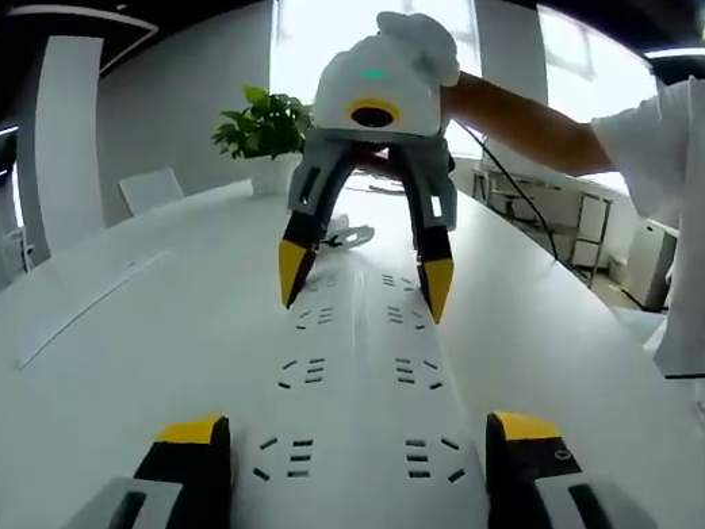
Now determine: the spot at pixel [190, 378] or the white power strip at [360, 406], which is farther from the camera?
the spot at pixel [190, 378]
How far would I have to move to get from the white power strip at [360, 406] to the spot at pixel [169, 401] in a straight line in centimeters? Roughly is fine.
12 cm
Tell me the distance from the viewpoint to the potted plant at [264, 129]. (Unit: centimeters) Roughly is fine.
74 cm
